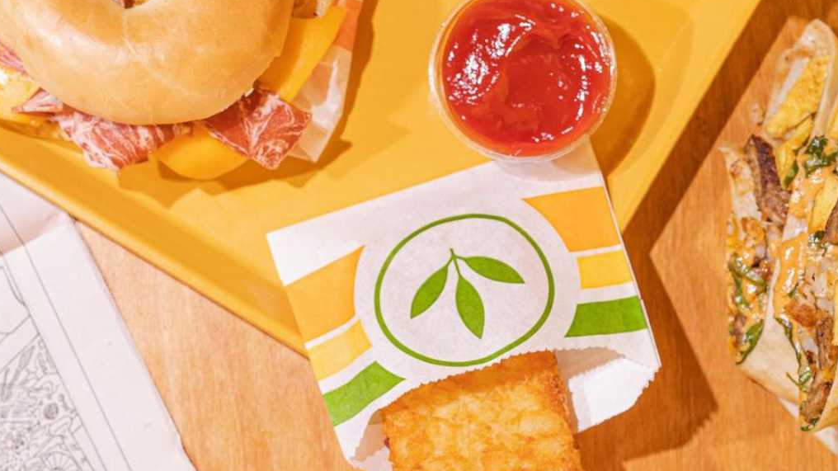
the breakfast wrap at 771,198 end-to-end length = 0.12 m
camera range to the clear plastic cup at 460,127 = 0.52 m
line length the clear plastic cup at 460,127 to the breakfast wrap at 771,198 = 0.11 m
